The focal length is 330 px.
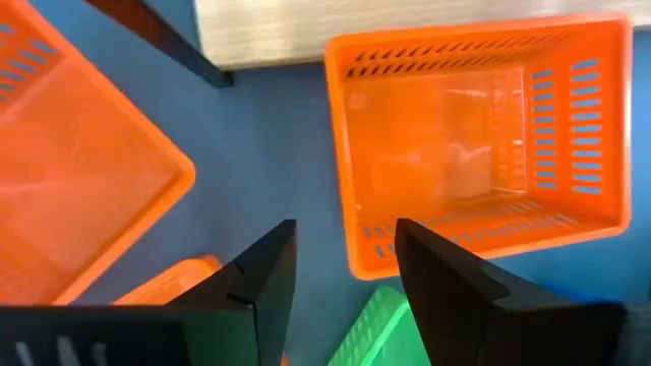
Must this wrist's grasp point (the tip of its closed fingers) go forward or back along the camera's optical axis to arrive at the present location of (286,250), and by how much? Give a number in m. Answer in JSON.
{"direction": "back", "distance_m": 0.025}

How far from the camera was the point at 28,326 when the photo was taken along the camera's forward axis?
0.03 metres

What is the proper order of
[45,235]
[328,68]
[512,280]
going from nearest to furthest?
[512,280], [328,68], [45,235]

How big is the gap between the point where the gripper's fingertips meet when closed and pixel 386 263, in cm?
6.0

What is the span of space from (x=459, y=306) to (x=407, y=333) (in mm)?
175

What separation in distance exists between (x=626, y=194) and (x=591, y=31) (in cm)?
8.2

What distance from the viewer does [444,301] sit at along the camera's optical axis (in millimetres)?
74

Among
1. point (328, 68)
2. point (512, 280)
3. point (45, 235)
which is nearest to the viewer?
point (512, 280)

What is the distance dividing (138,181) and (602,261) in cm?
31.8

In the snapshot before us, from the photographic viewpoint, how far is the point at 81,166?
0.18 metres

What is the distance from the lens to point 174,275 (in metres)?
0.15

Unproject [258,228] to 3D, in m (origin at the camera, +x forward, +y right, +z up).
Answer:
(0.203, -0.040, -0.027)

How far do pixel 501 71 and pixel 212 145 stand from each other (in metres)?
0.19

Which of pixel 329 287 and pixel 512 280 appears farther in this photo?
pixel 329 287

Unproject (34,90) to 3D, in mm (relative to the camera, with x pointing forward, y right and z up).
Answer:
(175, -155, 50)

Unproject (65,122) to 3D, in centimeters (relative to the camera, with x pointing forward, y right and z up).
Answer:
(18.1, -14.4, 3.5)

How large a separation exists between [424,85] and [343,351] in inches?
6.79

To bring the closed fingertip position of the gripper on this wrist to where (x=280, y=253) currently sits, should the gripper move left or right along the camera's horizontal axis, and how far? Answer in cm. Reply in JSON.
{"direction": "left", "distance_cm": 2.1}

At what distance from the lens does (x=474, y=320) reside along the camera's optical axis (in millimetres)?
62

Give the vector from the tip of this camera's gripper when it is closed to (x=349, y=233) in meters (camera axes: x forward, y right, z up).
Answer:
(0.043, 0.001, -0.004)

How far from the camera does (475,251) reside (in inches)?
6.46

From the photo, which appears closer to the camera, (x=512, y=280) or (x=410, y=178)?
(x=512, y=280)

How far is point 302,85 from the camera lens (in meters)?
0.20

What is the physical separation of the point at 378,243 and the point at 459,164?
0.258ft

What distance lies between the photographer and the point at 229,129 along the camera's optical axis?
0.20 meters

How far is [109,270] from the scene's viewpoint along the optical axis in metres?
0.19
